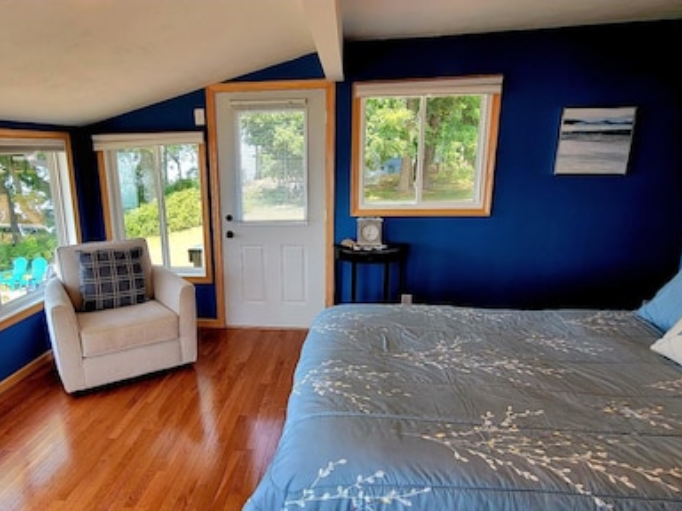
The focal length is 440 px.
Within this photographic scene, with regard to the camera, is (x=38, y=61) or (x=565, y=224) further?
(x=565, y=224)

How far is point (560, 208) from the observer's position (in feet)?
11.0

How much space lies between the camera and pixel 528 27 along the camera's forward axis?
3.06 metres

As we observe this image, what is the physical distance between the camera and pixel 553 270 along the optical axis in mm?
3473

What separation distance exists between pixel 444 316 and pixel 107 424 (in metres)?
1.81

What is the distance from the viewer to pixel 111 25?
1740 millimetres

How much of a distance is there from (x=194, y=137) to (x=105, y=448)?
222 cm

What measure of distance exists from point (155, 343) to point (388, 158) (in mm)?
2094

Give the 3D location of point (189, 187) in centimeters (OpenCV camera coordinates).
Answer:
(-123, -55, 341)

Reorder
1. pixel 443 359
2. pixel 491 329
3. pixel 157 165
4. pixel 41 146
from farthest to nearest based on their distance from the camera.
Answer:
1. pixel 157 165
2. pixel 41 146
3. pixel 491 329
4. pixel 443 359

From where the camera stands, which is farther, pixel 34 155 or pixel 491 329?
pixel 34 155

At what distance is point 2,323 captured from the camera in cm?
247

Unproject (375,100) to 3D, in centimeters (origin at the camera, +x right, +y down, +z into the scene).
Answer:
(22, -111, 325)

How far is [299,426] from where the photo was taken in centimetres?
125

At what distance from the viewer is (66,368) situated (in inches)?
93.0

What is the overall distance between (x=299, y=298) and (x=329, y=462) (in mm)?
2510

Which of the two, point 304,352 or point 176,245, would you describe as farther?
point 176,245

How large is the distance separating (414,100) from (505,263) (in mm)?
1363

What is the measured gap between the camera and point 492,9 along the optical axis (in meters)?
2.63

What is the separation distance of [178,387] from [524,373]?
1.94 meters

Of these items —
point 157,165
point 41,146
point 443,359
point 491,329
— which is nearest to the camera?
point 443,359

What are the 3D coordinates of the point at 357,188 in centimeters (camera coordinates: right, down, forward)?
(10, -50, 337)

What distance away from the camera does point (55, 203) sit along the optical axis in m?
3.14
